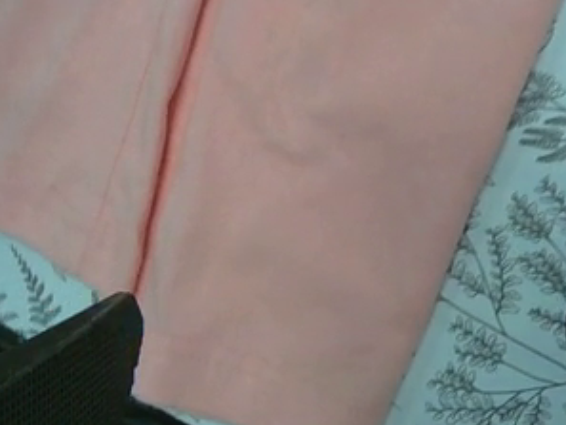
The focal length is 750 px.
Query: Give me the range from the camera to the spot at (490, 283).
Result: Approximately 22.2 centimeters
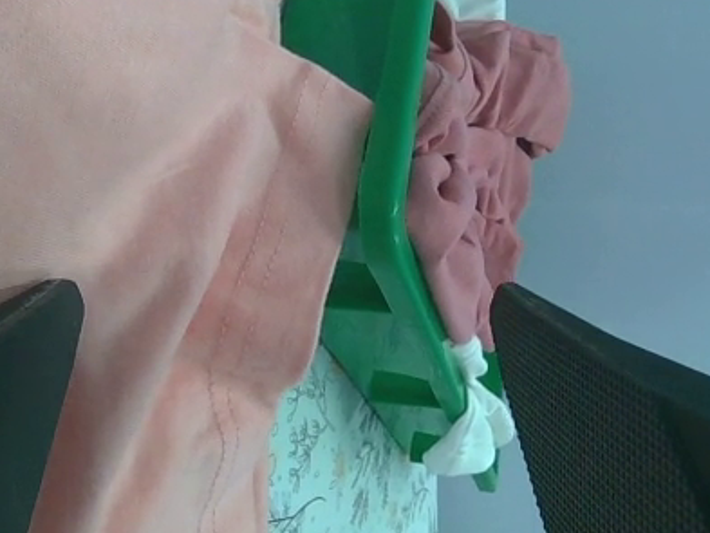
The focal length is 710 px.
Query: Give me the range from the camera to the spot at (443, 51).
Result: Approximately 27.3 centimeters
